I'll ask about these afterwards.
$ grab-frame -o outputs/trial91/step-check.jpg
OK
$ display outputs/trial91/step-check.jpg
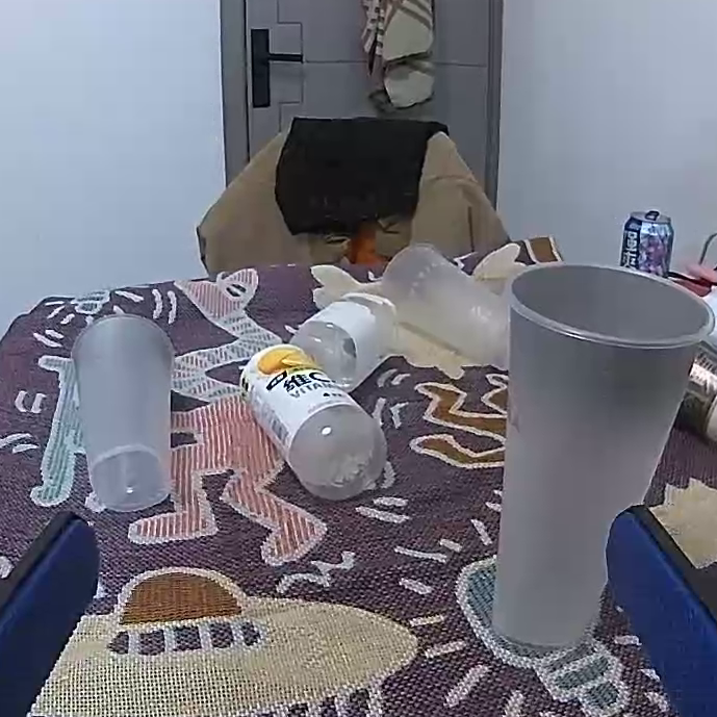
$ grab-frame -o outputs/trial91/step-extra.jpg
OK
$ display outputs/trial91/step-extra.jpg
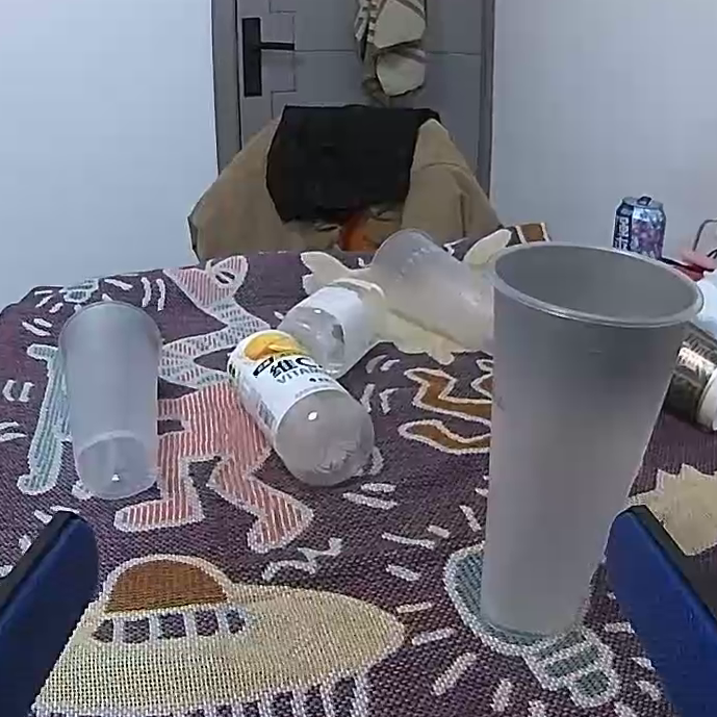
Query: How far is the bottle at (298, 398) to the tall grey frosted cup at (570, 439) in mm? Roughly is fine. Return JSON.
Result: {"value_mm": 210}
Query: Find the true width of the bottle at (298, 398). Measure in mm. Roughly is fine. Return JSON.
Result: {"value_mm": 56}
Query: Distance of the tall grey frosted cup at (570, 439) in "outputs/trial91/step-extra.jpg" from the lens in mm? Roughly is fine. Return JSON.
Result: {"value_mm": 234}
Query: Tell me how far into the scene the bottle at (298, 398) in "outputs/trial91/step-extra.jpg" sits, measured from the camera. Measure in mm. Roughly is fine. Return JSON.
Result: {"value_mm": 408}
